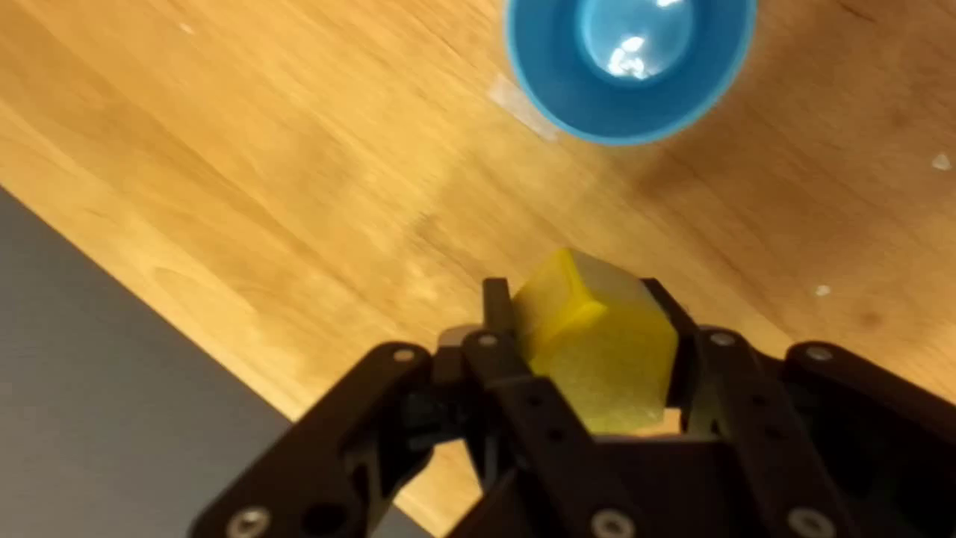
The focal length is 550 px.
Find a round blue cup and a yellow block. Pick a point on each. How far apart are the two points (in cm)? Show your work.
Round blue cup: at (625, 64), depth ≈ 25.7 cm
Yellow block: at (595, 329), depth ≈ 12.9 cm
Gap across the image ≈ 11.8 cm
Depth gap = 25.7 - 12.9 = 12.8 cm
Total distance = √(gap across the image² + depth gap²) = √(11.8² + 12.8²) = 17.4 cm
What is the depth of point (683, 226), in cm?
28.8
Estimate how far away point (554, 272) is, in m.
0.15
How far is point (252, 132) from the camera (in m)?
0.35
